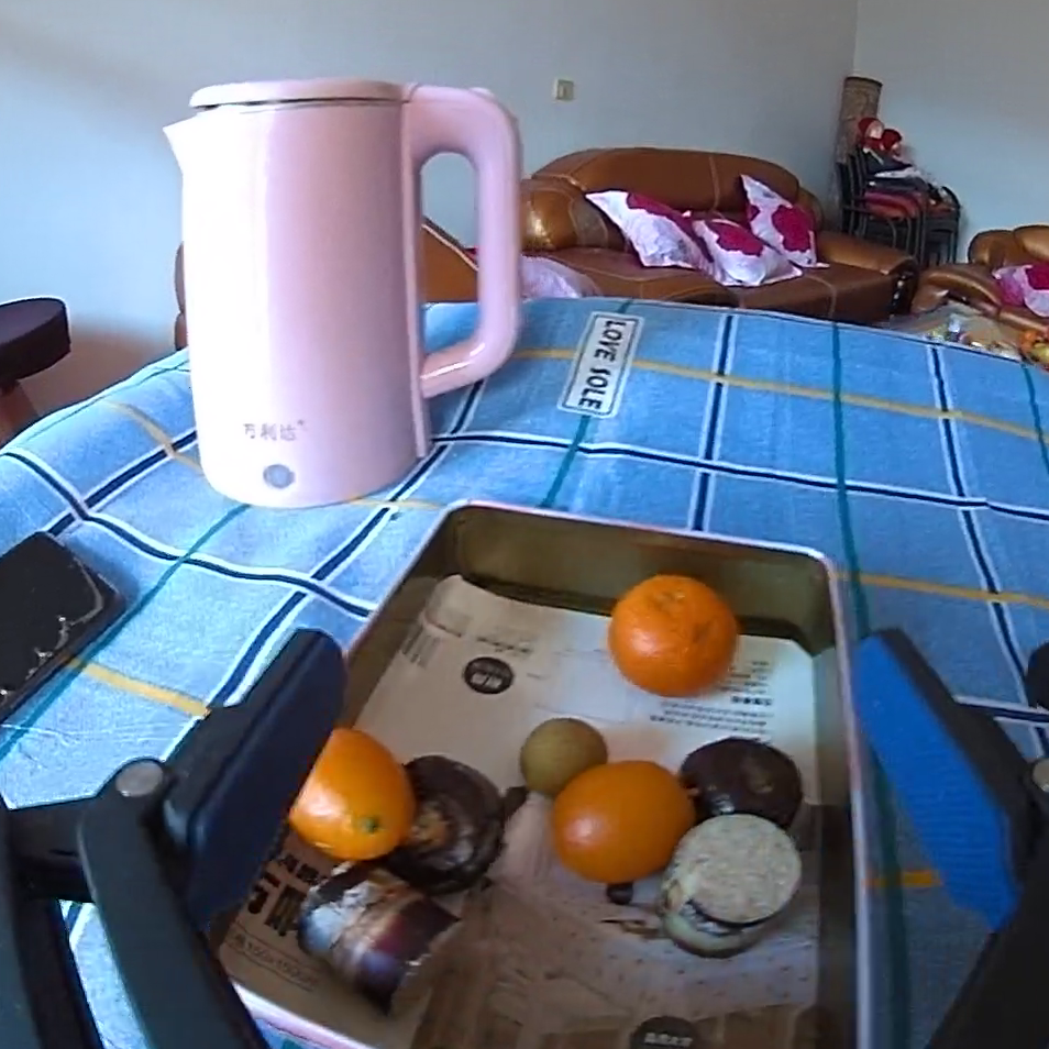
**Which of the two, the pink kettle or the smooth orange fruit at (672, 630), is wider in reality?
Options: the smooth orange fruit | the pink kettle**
the pink kettle

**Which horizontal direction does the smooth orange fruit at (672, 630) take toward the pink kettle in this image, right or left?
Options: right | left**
left

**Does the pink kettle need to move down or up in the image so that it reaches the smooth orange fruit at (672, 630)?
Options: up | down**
down

